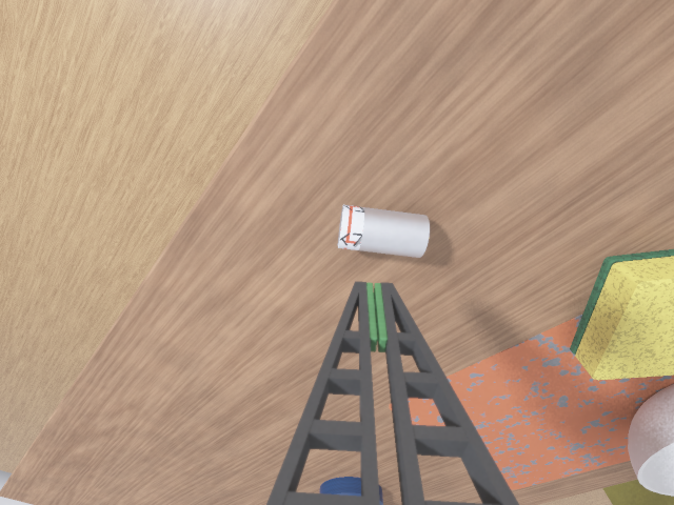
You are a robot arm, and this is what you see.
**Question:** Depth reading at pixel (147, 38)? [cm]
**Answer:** 87.9 cm, roughly.

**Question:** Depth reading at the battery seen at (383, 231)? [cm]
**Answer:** 16.1 cm, roughly.

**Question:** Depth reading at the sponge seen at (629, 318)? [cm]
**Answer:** 18.2 cm, roughly.

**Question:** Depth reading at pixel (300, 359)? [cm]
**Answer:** 26.2 cm, roughly.

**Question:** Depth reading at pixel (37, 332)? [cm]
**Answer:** 163.1 cm, roughly.

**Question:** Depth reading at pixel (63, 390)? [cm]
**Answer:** 194.0 cm, roughly.

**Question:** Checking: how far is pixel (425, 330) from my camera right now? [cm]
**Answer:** 23.7 cm, roughly.

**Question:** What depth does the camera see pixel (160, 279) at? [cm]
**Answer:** 21.7 cm.

